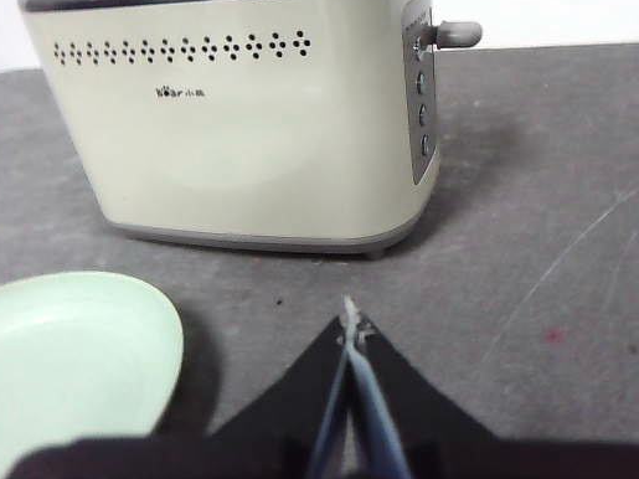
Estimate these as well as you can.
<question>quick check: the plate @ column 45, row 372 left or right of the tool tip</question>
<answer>left</answer>
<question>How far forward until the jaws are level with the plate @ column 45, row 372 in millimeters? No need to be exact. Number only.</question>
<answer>137</answer>
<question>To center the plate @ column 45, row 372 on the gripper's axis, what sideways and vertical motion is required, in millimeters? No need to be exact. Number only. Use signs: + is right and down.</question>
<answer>(-163, 112)</answer>
